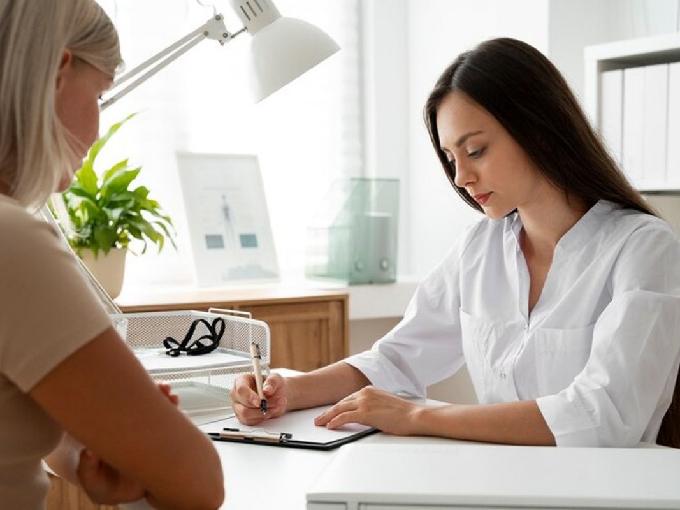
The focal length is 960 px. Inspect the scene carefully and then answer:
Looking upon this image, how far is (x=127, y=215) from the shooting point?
2793 millimetres

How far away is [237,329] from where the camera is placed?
69.1 inches

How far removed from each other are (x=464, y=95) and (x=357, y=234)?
163 centimetres

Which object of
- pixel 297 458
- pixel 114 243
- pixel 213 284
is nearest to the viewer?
pixel 297 458

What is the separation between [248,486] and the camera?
3.87ft

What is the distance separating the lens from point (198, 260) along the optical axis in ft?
10.7

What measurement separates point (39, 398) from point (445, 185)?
2843 millimetres

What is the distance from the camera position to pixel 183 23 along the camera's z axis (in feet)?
11.0

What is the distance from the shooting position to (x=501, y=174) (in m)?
1.69

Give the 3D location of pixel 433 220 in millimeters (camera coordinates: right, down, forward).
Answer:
(354, -130, 3647)

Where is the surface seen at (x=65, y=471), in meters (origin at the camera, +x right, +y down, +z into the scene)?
(-0.32, 0.25, 1.10)

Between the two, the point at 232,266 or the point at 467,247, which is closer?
the point at 467,247

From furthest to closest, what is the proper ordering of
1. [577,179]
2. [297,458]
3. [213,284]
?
1. [213,284]
2. [577,179]
3. [297,458]

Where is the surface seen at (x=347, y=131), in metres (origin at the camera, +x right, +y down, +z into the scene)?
(0.03, -0.48, 3.72)

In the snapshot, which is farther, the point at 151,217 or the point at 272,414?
the point at 151,217

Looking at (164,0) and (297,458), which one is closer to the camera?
(297,458)

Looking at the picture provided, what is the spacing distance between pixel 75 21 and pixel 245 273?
2.39 metres

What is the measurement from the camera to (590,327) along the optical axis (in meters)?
1.58

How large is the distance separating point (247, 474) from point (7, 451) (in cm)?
40

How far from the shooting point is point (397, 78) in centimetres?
372

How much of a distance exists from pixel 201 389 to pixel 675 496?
91 centimetres

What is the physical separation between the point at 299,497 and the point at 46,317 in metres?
0.45

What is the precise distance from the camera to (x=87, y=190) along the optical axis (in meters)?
2.77
